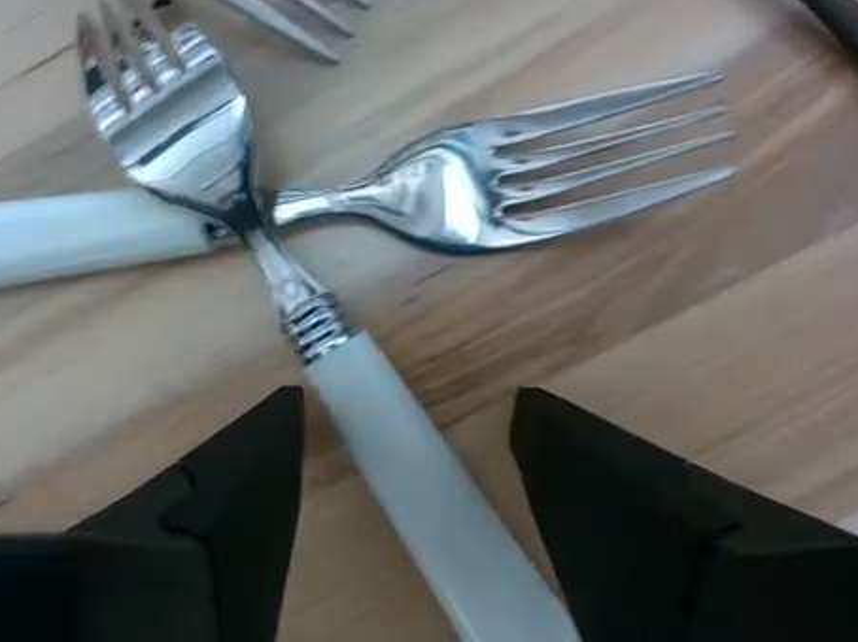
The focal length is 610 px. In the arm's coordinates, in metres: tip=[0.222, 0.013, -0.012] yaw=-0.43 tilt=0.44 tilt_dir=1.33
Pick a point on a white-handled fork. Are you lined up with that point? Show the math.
White-handled fork: pixel (369, 406)
Going straight down, the gripper lands at: (412, 414)
Gap right in the picture ≈ -0.008 m
Gap up in the picture ≈ 0.002 m
Picture right, in the arm's axes = (cos(yaw), sin(yaw)) = (cos(-0.43), sin(-0.43)) = (0.909, -0.417)
Picture up, in the arm's axes = (-sin(yaw), cos(yaw)) = (0.417, 0.909)
Move = gap right * picture right + gap up * picture up = -0.008 * (0.909, -0.417) + 0.002 * (0.417, 0.909) = (-0.006, 0.005) m
Goal = tip + move = (0.222, 0.013) + (-0.006, 0.005) = (0.216, 0.018) m
Distance to move = sqrt((-0.006)^2 + 0.005^2) = 0.008 m
Lined up (within 0.02 m)? 0.008 < 0.02, so yes
